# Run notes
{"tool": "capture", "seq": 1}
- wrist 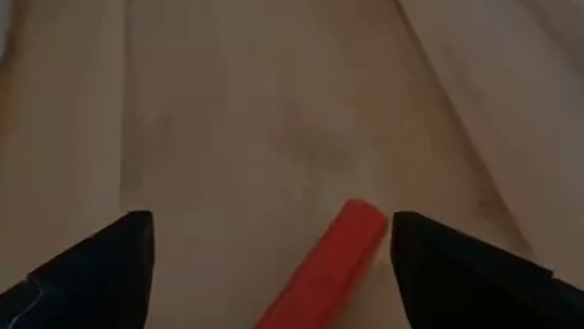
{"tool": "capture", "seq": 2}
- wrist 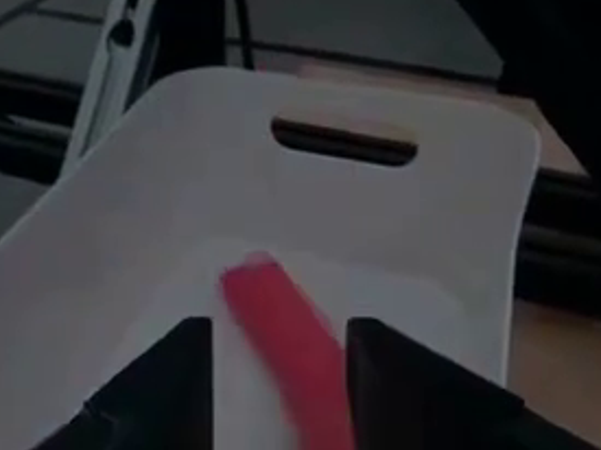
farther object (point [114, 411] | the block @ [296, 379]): block @ [296, 379]
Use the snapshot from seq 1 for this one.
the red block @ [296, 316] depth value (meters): 0.143
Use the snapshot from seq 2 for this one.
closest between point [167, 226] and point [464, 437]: point [464, 437]
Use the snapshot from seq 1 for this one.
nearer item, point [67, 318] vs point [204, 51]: point [67, 318]
